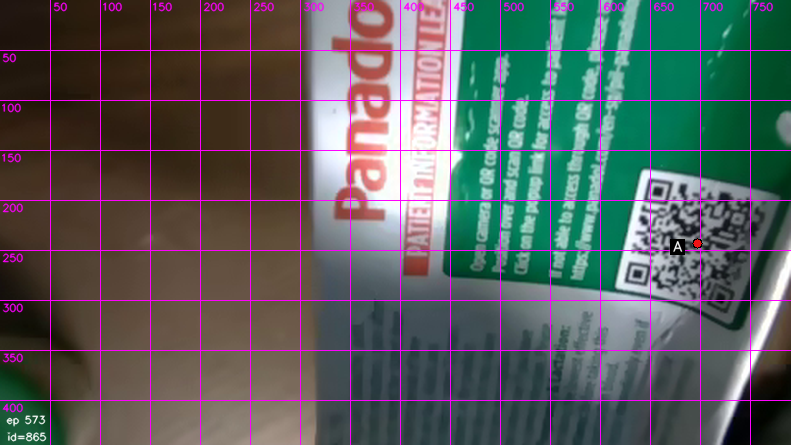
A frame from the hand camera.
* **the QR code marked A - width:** 0.5 inches
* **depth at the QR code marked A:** 2.1 inches
